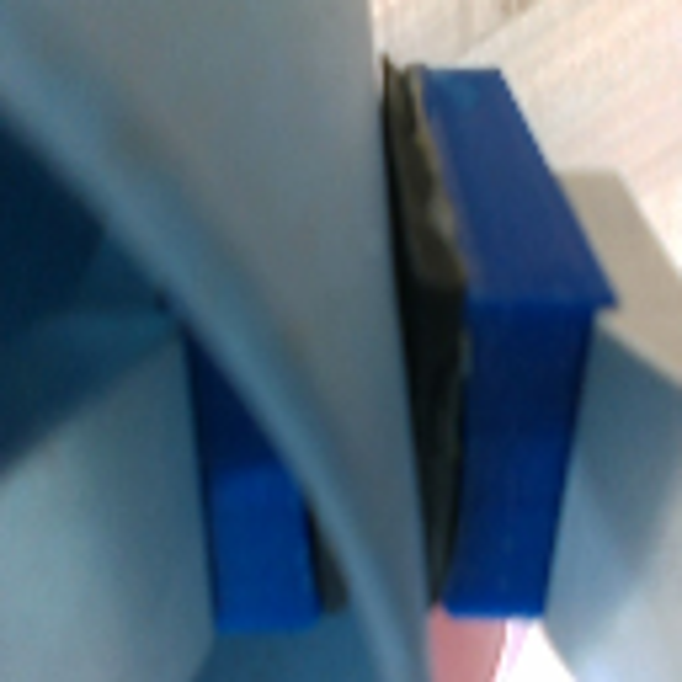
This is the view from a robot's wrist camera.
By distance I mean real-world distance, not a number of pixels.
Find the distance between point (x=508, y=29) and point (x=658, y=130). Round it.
~3 inches

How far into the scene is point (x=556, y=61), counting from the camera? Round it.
~9 inches

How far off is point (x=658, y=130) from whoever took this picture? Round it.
~10 inches

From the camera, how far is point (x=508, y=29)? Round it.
~9 inches

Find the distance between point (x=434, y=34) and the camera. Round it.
~9 inches

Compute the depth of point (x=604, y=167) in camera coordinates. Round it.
~10 inches

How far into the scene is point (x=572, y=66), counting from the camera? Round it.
~9 inches

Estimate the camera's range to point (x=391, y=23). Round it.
~9 inches

